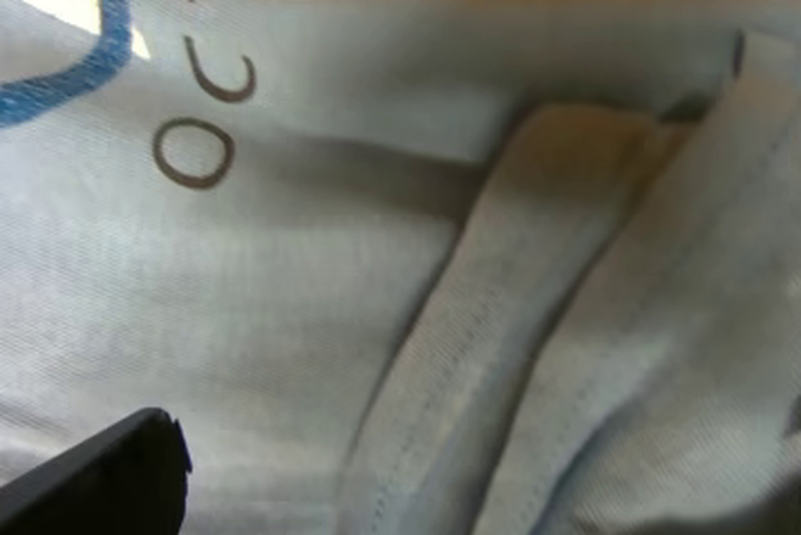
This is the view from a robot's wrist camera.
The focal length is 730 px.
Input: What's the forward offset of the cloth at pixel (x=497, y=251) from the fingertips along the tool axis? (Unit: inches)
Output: The cloth at pixel (x=497, y=251): 1.6 inches.
